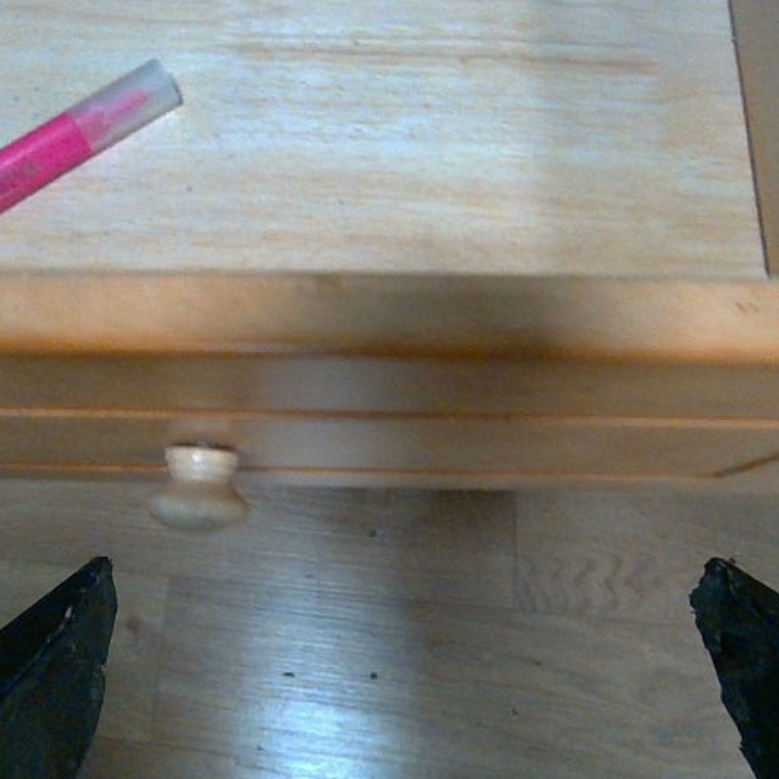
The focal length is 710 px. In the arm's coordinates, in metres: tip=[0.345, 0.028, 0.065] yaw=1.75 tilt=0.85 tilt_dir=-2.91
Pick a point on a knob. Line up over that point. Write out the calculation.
Knob: pixel (198, 502)
Going straight down, the gripper lands at: (377, 637)
Gap right in the image: about -0.045 m
Gap up in the image: about 0.023 m
Image right, in the arm's axes = (cos(yaw), sin(yaw)) = (cos(1.75), sin(1.75)) = (-0.178, 0.984)
Image up, in the arm's axes = (-sin(yaw), cos(yaw)) = (-0.984, -0.178)
Move = gap right * image right + gap up * image up = -0.045 * (-0.178, 0.984) + 0.023 * (-0.984, -0.178) = (-0.015, -0.048) m
Goal = tip + move = (0.345, 0.028) + (-0.015, -0.048) = (0.330, -0.020) m
Length of the move = sqrt((-0.015)^2 + (-0.048)^2) = 0.050 m
Lined up to begin with (within 0.02 m)? 0.050 >= 0.02, so no
